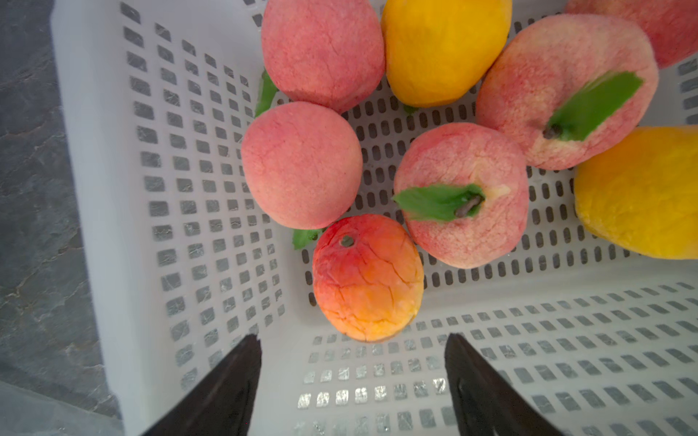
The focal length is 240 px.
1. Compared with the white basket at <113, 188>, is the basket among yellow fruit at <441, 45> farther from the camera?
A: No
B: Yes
B
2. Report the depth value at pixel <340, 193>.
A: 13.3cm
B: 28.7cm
A
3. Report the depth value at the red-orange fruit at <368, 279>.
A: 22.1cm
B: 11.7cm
B
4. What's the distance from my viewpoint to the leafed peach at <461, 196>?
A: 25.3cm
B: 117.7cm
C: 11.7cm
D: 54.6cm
C
